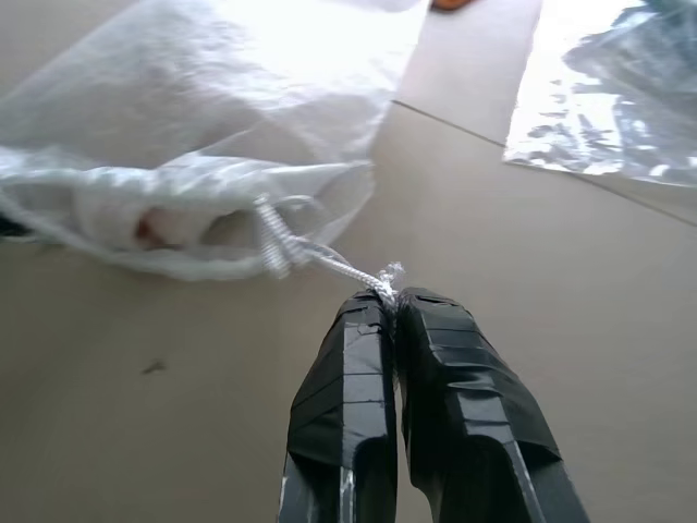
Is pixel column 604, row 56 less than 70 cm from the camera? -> Yes.
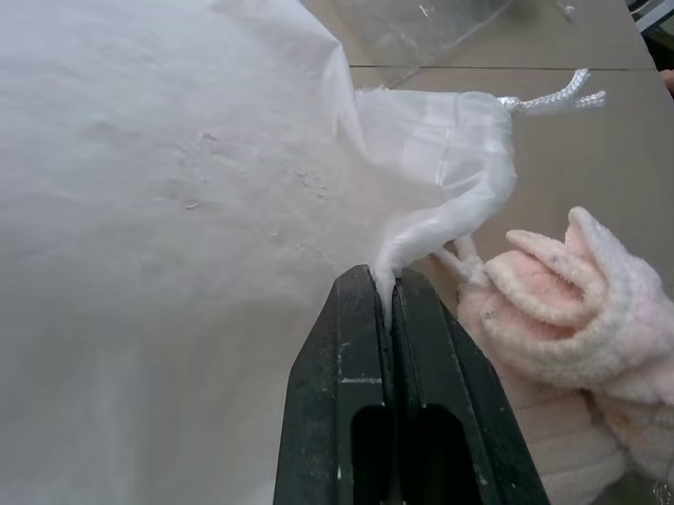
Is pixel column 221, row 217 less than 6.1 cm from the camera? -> No.
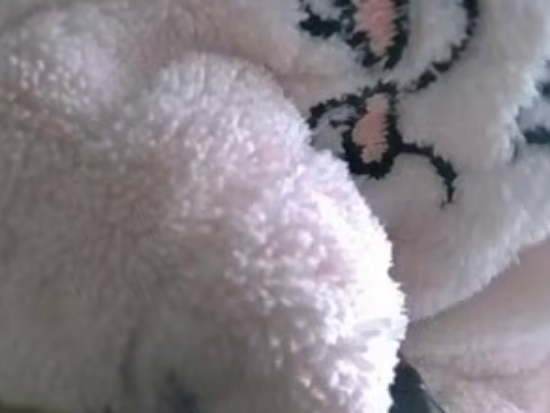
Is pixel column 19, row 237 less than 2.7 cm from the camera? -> No.
